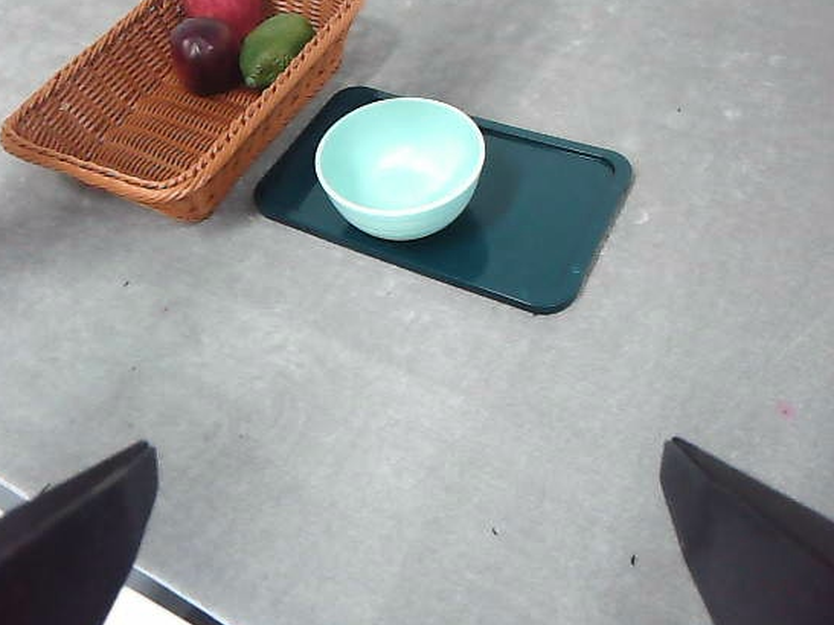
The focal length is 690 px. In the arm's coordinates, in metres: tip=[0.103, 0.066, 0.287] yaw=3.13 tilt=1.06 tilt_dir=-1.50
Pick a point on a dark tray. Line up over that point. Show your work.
Dark tray: pixel (542, 224)
Going straight down, the gripper lands: below the image
Gap right in the image ≈ 0.062 m
Gap up in the image ≈ 0.307 m
Image right, in the arm's axes = (cos(yaw), sin(yaw)) = (cos(3.13), sin(3.13)) = (-1.000, 0.012)
Image up, in the arm's axes = (-sin(yaw), cos(yaw)) = (-0.012, -1.000)
Move = gap right * image right + gap up * image up = 0.062 * (-1.000, 0.012) + 0.307 * (-0.012, -1.000) = (-0.066, -0.306) m
Goal = tip + move = (0.103, 0.066) + (-0.066, -0.306) = (0.037, -0.240) m
Length of the move = sqrt((-0.066)^2 + (-0.306)^2) = 0.313 m
Lined up to begin with (within 0.02 m)? 0.313 >= 0.02, so no
